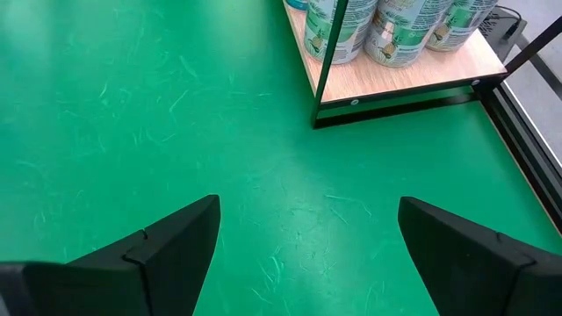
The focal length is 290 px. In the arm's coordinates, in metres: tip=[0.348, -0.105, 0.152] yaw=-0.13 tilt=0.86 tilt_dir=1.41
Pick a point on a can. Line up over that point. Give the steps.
Can: at (319, 30)
Where the gripper would land: (289, 267)
Error right in the image ≈ 0.021 m
Error up in the image ≈ 0.181 m
Image right, in the arm's axes = (cos(yaw), sin(yaw)) = (cos(-0.13), sin(-0.13)) = (0.992, -0.130)
Image up, in the arm's axes = (-sin(yaw), cos(yaw)) = (0.130, 0.992)
Move = error right × image right + error up × image up = 0.021 × (0.992, -0.130) + 0.181 × (0.130, 0.992) = (0.044, 0.177) m
Target = tip + move = (0.348, -0.105) + (0.044, 0.177) = (0.392, 0.072) m
Distance to move = √(0.044² + 0.177²) = 0.182 m
Lined up before the move (within 0.02 m)? 0.182 ≥ 0.02, so no
